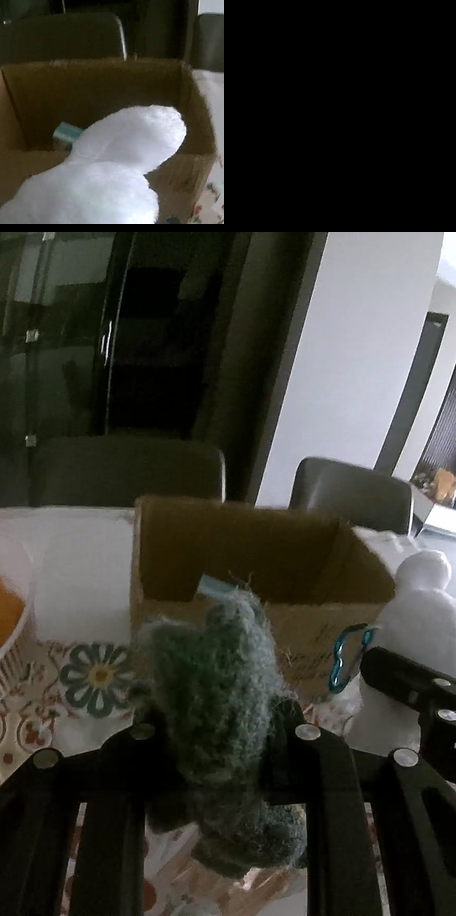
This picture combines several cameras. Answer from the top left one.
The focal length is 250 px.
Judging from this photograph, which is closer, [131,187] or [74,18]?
[131,187]

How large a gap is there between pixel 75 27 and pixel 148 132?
49.4cm

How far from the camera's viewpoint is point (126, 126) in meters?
0.11

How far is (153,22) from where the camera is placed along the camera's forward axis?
1499 millimetres

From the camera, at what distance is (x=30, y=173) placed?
199 mm

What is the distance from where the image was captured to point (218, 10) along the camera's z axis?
3.987 ft

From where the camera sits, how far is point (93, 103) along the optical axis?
0.33 metres

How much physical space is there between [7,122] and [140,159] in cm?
25.6

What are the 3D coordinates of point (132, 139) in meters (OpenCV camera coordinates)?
(0.008, 0.012, 0.106)

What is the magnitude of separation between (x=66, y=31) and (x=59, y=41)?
0.091 ft

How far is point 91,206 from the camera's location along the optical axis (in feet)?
0.26

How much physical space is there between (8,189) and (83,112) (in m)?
0.15

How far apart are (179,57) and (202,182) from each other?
4.820ft

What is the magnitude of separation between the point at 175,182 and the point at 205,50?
1.533 feet

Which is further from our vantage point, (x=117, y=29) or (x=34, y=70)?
(x=117, y=29)

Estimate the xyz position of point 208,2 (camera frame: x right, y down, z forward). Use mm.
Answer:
(515, -595, 1193)

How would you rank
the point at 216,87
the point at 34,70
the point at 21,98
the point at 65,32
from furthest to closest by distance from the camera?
the point at 65,32
the point at 216,87
the point at 21,98
the point at 34,70

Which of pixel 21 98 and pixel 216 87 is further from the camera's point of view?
pixel 216 87

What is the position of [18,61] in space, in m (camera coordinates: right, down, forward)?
(-0.223, -0.128, 0.583)

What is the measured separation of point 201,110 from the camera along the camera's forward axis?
22.6cm

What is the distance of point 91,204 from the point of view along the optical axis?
0.08 meters

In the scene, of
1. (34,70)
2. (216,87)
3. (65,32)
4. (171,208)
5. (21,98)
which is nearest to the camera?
(171,208)

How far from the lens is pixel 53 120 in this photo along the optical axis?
0.35 metres
